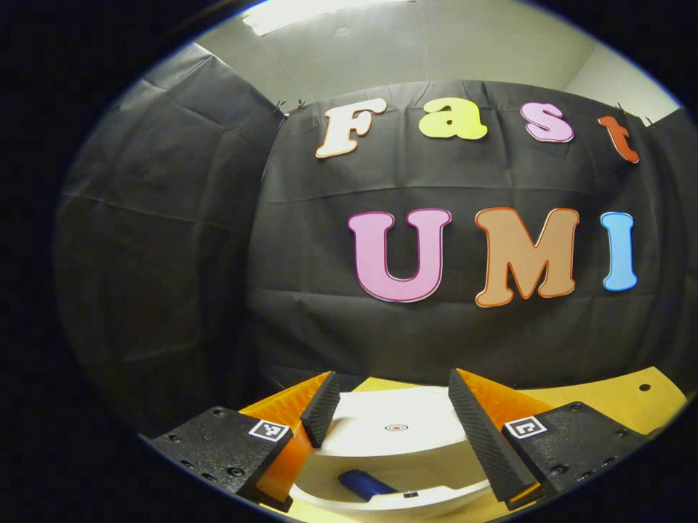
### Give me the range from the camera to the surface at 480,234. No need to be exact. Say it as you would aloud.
Fifty-two centimetres

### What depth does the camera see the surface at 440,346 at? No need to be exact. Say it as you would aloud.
Fifty-eight centimetres

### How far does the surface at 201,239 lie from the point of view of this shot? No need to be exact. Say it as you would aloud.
Fifty-seven centimetres

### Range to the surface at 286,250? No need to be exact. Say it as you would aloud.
Seventy-eight centimetres

